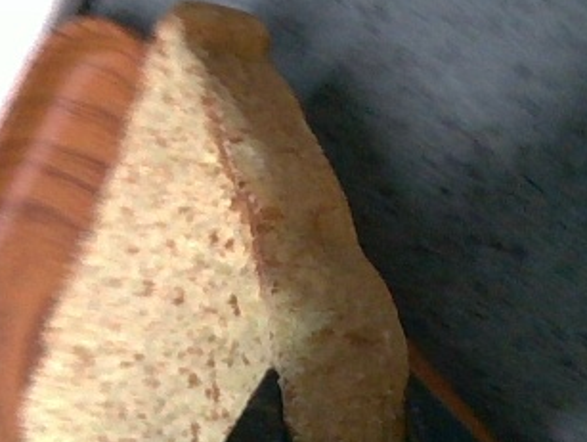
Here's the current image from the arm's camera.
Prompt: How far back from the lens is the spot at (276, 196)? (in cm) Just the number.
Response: 9.8

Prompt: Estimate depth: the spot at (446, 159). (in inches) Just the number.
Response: 5.7

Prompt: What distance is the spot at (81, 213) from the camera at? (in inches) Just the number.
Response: 8.0

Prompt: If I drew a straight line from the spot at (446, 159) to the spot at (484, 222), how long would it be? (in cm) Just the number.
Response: 1.4

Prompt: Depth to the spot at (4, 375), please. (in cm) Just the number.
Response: 23.3

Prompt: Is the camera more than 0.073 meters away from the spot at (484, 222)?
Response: Yes

